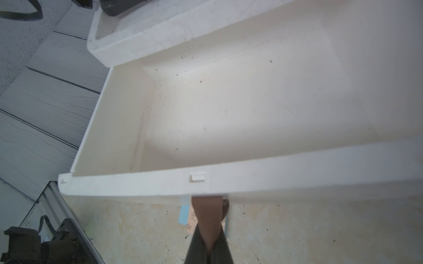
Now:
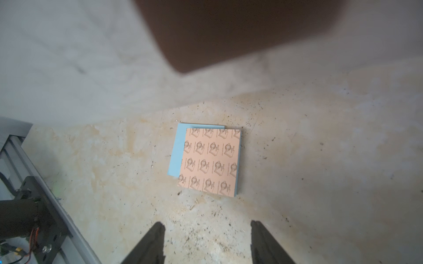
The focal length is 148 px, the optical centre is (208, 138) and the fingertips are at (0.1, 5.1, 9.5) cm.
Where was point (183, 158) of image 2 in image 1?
[189, 211]
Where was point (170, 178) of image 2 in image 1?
[180, 225]
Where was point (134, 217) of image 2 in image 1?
[152, 256]
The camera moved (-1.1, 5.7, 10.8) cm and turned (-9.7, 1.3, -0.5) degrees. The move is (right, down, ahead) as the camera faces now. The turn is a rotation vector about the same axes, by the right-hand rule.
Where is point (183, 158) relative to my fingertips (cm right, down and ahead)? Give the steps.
In image 1: (189, 211)
Lens distortion: small, but non-square pixels can throw off triangulation
Depth by eye: about 20.4 cm
Right of the camera = (x - centre x) * depth / focal length = (183 - 208) * 20.4 / 148 = -3.4 cm
Down from the camera = (y - centre y) * depth / focal length = (158 - 138) * 20.4 / 148 = 2.8 cm
From the fingertips = (right, down, depth) - fingertips = (-3.4, 2.8, 20.4) - (0.1, 5.1, 9.5) = (-3.5, -2.3, 10.9) cm
Would the fingertips close on that exact spot? no
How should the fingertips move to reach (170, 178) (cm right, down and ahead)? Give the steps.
In image 1: (180, 225)
Lens distortion: small, but non-square pixels can throw off triangulation
Depth by eye: about 21.6 cm
Right of the camera: about -5.5 cm
Down from the camera: about 5.4 cm
From the fingertips = (right, down, depth) - fingertips = (-5.5, 5.4, 21.6) - (0.1, 5.1, 9.5) = (-5.6, 0.3, 12.1) cm
Would the fingertips close on that exact spot? no
